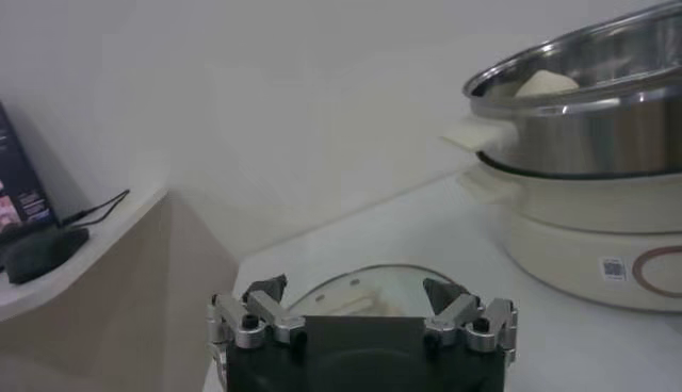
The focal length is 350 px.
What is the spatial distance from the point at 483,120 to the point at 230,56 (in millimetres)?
455

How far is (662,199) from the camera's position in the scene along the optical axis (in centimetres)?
25.6

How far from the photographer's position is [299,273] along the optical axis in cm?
59.1

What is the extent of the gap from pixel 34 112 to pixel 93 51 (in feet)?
0.510

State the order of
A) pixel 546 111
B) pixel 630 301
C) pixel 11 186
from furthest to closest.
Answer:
pixel 11 186 > pixel 630 301 > pixel 546 111

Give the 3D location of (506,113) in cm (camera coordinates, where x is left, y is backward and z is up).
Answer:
(-14.3, -30.5, 7.3)

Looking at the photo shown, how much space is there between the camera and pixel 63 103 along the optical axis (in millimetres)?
606

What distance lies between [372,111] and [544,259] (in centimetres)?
40.1

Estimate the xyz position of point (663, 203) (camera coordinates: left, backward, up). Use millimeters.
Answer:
(-238, -257, -5)

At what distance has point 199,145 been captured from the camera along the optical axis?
64.9 centimetres

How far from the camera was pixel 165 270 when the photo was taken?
0.730 m

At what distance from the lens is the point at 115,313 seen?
0.751 meters

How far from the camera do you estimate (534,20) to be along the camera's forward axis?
2.034 ft

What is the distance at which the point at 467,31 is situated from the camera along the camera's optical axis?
2.027 feet

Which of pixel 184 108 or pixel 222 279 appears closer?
pixel 184 108

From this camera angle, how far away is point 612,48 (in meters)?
0.424

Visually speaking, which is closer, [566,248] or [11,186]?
[566,248]

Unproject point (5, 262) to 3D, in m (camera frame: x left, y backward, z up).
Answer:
(0.394, -0.407, -0.076)

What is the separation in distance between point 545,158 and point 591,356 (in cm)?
17.7

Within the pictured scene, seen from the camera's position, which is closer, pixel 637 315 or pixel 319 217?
pixel 637 315

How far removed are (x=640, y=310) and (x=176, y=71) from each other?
27.83 inches

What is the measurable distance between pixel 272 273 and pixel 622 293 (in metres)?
0.491

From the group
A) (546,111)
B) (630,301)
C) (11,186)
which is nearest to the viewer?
(546,111)
